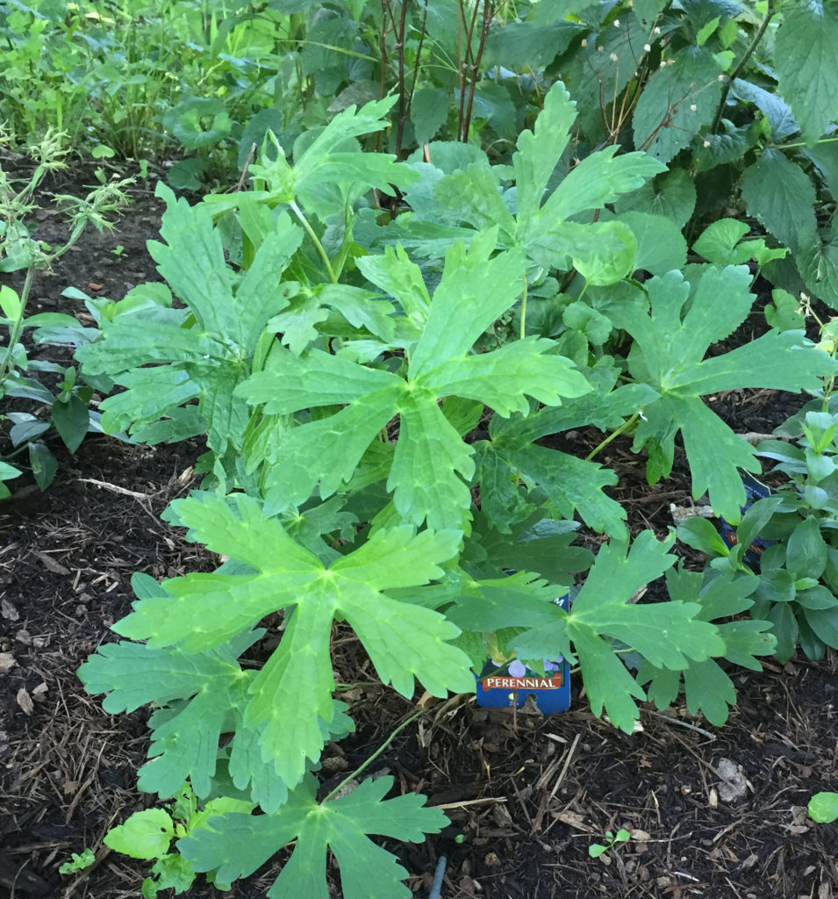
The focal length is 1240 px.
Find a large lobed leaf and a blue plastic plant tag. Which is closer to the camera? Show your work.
Large lobed leaf: at (305, 619), depth ~ 58.8 cm
Blue plastic plant tag: at (526, 682), depth ~ 80.1 cm
Depths: 58.8 < 80.1
Closer to the camera: large lobed leaf
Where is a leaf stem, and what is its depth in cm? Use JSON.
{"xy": [375, 753], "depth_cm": 74.4}
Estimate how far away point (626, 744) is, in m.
0.84
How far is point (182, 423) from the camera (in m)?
0.71
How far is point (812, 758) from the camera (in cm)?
82.8
